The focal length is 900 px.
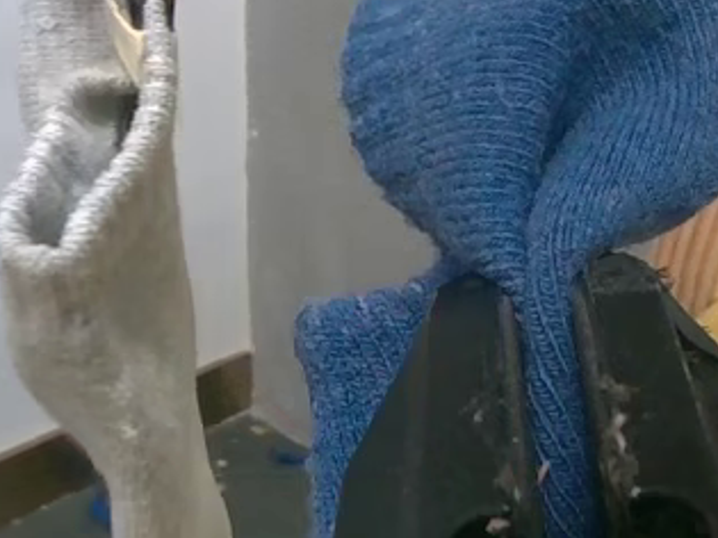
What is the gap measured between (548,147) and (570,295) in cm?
1.6

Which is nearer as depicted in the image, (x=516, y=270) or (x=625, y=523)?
(x=625, y=523)

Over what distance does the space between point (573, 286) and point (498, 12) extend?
2.9 cm

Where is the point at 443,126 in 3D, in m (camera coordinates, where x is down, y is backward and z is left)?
(-0.014, -0.091, -0.009)

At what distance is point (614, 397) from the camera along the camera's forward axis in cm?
7.1

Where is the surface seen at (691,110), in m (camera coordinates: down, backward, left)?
(-0.016, -0.090, -0.035)

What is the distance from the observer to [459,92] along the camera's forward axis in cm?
9.0

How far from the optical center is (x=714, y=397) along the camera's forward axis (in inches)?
2.94

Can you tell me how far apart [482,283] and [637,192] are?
1.9cm

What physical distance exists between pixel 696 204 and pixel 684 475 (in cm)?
3.7

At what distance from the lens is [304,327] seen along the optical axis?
113 mm

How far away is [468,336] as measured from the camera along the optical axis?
8.7 centimetres

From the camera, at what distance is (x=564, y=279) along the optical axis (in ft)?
0.29

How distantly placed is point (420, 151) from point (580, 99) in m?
0.02

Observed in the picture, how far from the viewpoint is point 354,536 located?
0.07m

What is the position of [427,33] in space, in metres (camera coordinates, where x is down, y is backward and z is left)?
(-0.025, -0.093, -0.007)

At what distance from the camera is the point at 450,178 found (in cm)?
9.1

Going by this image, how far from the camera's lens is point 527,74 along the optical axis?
0.09 meters

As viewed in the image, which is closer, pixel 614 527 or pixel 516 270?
pixel 614 527
